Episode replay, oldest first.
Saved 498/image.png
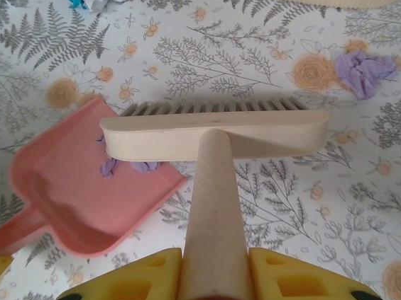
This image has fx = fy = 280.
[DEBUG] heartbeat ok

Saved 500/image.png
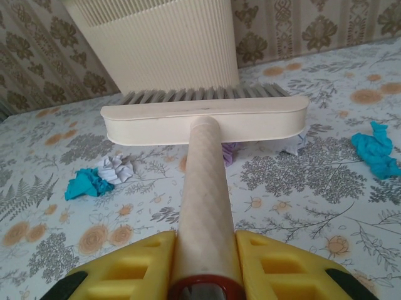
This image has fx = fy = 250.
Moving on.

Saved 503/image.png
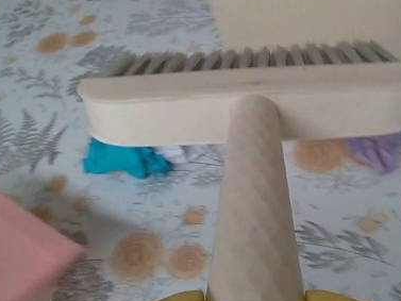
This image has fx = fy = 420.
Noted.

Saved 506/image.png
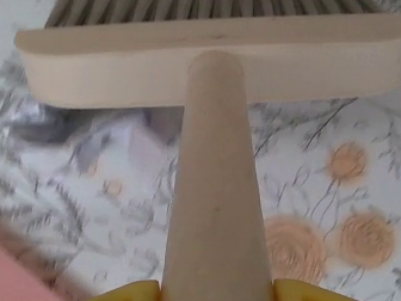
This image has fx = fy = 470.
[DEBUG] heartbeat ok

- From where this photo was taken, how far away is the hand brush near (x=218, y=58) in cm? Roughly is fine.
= 16
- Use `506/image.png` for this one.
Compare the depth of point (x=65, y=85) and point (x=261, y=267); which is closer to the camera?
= point (x=261, y=267)
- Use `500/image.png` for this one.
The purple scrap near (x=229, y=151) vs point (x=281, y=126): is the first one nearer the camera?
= no
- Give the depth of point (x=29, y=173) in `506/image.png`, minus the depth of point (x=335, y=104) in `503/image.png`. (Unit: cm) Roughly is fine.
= 6
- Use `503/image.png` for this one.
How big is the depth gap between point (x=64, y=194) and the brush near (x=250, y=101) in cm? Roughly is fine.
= 22
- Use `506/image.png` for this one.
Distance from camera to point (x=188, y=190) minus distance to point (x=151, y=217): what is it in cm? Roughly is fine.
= -12
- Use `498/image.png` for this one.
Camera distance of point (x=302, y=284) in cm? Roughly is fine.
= 7
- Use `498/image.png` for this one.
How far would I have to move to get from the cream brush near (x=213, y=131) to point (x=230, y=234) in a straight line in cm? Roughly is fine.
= 9
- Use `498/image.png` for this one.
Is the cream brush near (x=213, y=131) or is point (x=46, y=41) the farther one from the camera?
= point (x=46, y=41)
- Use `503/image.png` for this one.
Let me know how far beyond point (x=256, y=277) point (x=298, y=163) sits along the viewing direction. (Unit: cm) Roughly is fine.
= 26
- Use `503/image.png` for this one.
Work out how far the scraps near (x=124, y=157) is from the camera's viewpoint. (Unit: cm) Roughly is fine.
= 36
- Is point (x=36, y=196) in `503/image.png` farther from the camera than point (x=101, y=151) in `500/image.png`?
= no
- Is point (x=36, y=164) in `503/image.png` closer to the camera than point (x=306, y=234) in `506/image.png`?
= no
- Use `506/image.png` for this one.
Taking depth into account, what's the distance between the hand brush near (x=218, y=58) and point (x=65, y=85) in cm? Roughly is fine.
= 6
